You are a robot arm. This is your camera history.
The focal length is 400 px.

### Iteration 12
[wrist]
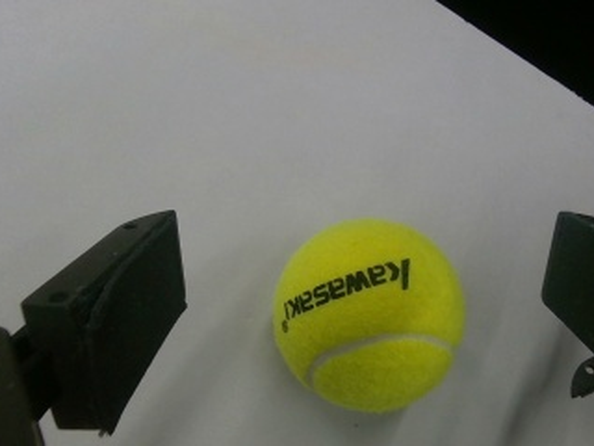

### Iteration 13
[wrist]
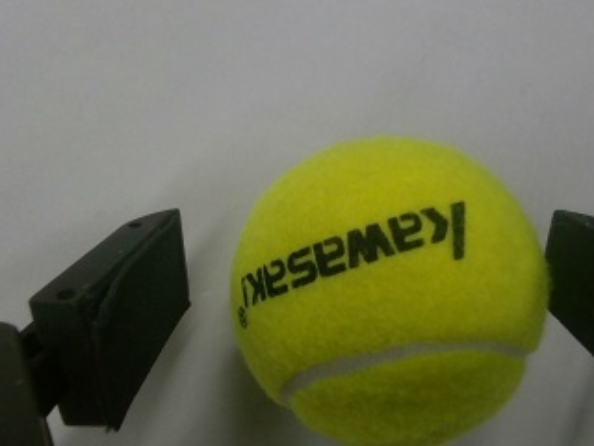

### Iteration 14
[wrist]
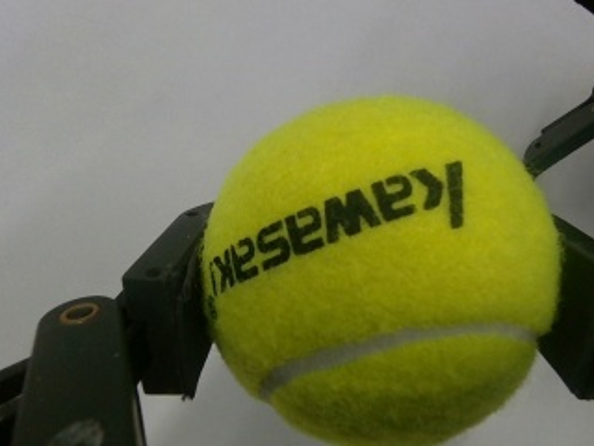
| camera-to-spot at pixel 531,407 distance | 19.3 cm |
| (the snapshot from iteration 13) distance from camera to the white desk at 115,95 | 12.6 cm |
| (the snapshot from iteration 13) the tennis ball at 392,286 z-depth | 5.3 cm |
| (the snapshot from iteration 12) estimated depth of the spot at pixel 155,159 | 18.8 cm |
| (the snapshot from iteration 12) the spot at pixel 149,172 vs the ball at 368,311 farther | The spot at pixel 149,172 |
